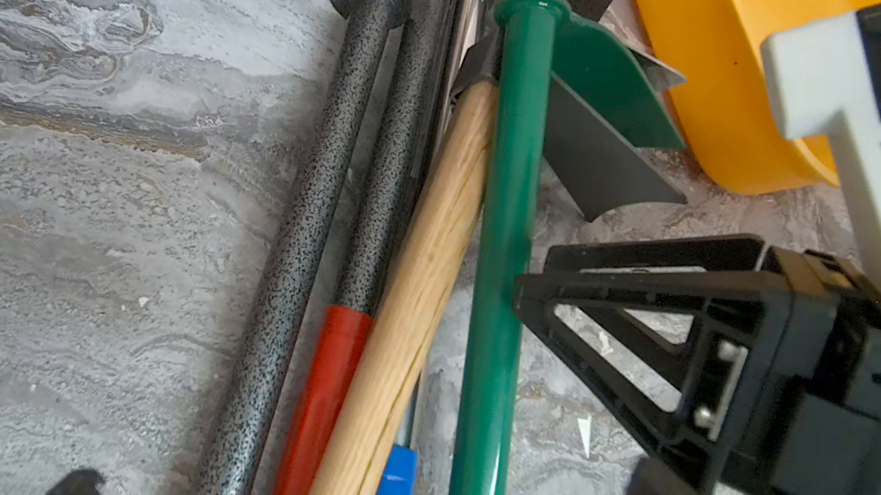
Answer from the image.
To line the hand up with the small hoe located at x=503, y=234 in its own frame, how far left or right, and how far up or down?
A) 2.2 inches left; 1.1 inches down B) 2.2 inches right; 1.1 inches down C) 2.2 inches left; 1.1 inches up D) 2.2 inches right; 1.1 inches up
B) 2.2 inches right; 1.1 inches down
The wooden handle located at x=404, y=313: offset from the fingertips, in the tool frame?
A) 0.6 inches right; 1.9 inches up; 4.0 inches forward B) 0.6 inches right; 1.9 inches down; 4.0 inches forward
B) 0.6 inches right; 1.9 inches down; 4.0 inches forward
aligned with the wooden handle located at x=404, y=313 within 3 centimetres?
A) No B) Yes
A) No
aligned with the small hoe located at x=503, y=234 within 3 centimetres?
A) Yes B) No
B) No
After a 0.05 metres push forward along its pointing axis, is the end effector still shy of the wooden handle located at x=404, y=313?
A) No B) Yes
B) Yes
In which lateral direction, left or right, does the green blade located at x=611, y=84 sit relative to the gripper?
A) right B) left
A) right
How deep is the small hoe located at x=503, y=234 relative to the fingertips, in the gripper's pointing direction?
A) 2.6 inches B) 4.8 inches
B) 4.8 inches
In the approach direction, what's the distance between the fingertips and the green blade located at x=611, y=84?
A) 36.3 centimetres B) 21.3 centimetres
B) 21.3 centimetres
